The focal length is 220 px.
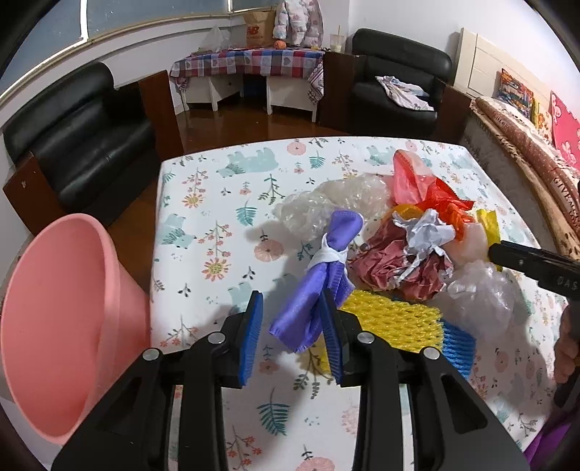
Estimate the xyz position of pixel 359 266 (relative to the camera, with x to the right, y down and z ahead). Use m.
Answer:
(0.049, 0.020, 0.153)

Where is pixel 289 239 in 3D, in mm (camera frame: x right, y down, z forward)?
(-1, 0, 186)

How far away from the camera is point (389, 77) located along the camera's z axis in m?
1.06

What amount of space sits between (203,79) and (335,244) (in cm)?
193.9

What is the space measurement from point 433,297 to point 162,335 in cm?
19.6

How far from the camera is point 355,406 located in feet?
0.35

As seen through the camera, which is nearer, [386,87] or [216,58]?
[386,87]

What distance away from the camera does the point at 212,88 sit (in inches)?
56.66

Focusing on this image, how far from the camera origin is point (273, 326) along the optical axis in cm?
11.3

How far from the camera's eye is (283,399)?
0.11 meters

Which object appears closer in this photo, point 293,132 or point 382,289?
point 382,289

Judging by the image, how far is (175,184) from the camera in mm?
213

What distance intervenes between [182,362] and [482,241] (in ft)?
0.72

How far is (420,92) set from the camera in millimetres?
1054

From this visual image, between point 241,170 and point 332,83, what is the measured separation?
124.4 centimetres

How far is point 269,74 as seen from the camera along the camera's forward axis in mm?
1196

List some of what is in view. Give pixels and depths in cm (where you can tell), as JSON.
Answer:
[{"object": "purple bag", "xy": [308, 301], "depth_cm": 12.2}, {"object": "blue foam net", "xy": [457, 344]}, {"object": "bed", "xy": [537, 152]}, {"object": "clear plastic bag", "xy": [479, 294]}, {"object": "red plastic bag", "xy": [417, 178], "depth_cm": 19.9}, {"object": "pink bin", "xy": [61, 326]}]

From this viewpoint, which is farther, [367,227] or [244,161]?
[244,161]
